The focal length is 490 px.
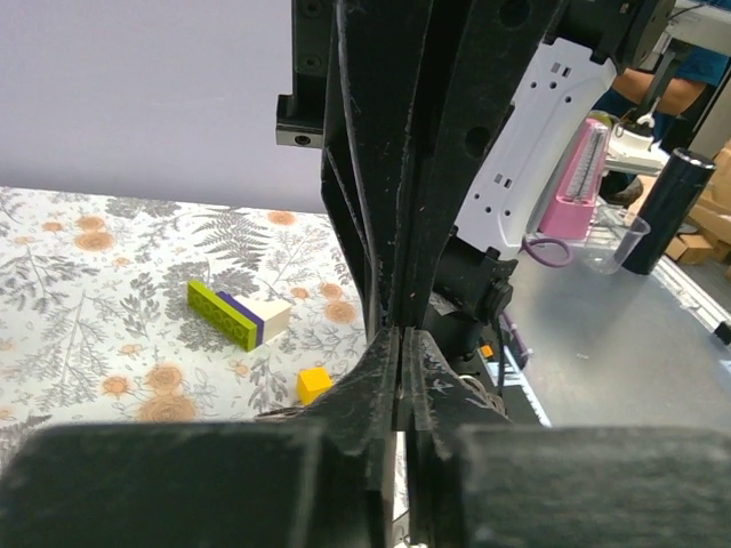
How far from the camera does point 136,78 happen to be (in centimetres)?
64.9

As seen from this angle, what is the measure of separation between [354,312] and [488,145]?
471 millimetres

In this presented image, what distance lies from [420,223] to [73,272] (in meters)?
0.536

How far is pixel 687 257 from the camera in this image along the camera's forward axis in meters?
2.932

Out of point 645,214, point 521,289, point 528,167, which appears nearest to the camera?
point 528,167

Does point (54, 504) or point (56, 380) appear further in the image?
point (56, 380)

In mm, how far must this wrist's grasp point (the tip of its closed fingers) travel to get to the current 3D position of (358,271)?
39

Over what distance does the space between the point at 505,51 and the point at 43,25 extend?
0.668 metres

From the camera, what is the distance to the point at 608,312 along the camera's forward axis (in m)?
0.702

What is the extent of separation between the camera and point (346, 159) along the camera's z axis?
166 millimetres

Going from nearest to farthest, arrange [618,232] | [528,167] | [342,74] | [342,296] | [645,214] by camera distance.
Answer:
[342,74] → [528,167] → [342,296] → [645,214] → [618,232]

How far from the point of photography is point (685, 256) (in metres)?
2.926

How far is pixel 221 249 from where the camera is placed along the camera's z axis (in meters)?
0.647

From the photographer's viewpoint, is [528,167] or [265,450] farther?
[528,167]

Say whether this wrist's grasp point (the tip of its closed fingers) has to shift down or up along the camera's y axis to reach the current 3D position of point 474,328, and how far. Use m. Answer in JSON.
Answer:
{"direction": "down", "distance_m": 0.037}

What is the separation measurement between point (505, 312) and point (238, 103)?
0.460 meters

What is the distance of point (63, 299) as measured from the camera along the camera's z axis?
0.528 m

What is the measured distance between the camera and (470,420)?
7.8cm

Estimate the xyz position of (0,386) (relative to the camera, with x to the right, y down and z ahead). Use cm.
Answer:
(-30.1, 9.4, 43.4)

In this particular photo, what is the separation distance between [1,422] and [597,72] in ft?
1.823

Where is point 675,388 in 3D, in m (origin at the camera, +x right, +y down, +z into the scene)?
(0.396, 0.147, 0.587)

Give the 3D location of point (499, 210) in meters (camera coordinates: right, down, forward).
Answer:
(0.124, -0.058, 0.444)

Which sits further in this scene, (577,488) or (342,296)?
(342,296)

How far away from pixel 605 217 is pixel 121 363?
91.1cm

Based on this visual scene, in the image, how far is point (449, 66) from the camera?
4.77 inches

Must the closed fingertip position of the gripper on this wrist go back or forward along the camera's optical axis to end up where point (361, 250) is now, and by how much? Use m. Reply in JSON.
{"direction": "forward", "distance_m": 0.029}

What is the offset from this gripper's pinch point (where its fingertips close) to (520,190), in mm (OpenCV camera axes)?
(128, -97, 286)
